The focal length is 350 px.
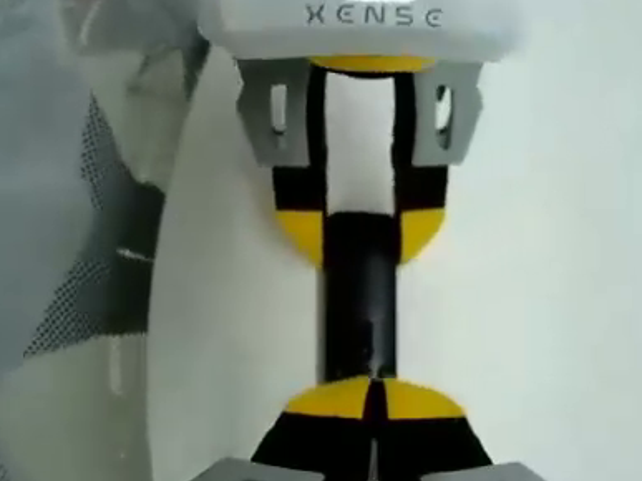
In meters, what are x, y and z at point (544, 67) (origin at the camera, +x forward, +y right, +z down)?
(0.213, 0.176, -0.138)

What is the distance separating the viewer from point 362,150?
0.21 metres

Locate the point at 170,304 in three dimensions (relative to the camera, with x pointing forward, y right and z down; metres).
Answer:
(0.197, -0.092, 0.040)

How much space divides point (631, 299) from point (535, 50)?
0.702 feet

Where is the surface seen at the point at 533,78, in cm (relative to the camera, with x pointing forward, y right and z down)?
(21.2, 16.0, -12.3)

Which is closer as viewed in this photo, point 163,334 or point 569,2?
point 163,334

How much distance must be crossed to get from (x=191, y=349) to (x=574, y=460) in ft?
0.87

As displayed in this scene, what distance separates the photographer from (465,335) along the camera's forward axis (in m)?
0.18

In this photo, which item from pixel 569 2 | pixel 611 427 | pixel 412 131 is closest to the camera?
pixel 412 131

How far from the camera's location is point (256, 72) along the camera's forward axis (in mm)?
113

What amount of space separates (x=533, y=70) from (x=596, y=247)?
14.6 centimetres

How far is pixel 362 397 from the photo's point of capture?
9.2cm

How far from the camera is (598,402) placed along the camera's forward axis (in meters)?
0.17

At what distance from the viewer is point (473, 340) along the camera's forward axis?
0.18 metres

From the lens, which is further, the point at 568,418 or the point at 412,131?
the point at 568,418

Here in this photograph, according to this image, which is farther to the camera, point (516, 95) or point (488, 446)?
point (516, 95)

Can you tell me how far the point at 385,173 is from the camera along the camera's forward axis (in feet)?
0.67

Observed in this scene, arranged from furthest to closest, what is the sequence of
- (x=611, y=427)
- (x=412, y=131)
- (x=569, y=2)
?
(x=569, y=2) → (x=611, y=427) → (x=412, y=131)

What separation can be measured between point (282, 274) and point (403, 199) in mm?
84

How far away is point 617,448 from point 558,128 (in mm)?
257

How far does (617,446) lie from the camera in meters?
0.16

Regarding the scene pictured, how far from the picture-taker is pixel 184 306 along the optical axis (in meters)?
0.20

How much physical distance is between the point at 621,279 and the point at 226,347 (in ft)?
0.87
